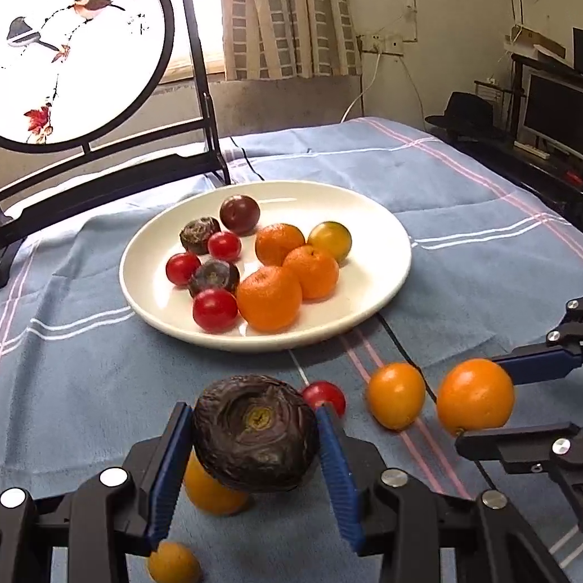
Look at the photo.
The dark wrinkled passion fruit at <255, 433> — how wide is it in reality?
41 millimeters
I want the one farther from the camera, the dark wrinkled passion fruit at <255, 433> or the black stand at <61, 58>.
The black stand
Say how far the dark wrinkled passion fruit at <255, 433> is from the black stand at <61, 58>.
472 millimeters
